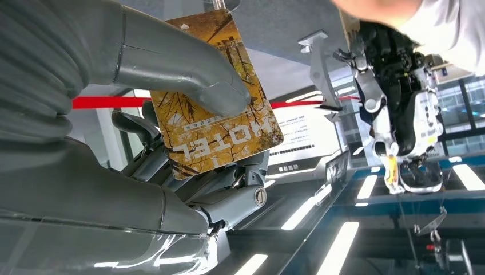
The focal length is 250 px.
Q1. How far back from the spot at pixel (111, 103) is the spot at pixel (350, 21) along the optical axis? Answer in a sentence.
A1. Measured from the camera, the spot at pixel (350, 21) sits behind the spot at pixel (111, 103) by 1.25 m.

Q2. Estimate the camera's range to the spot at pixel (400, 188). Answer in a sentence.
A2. From the viewpoint of this photo, the spot at pixel (400, 188) is 1.67 m away.

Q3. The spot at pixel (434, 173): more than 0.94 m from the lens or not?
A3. yes

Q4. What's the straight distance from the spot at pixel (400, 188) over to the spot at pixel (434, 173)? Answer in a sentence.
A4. distance from the spot at pixel (400, 188) to the spot at pixel (434, 173) is roughly 0.23 m

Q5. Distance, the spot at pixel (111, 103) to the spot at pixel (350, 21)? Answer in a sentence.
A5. In the real scene, the spot at pixel (111, 103) and the spot at pixel (350, 21) are separated by 2.20 m, point to point.

